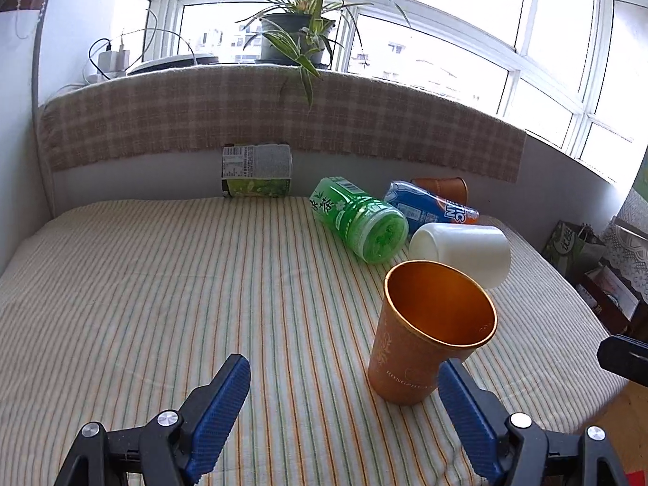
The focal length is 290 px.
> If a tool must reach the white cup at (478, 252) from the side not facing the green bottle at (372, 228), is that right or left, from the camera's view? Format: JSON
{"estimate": "right"}
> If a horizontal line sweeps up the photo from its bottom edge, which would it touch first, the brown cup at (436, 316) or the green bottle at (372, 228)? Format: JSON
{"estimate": "the brown cup"}
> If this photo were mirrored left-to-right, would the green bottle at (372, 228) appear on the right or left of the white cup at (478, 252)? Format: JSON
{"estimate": "right"}
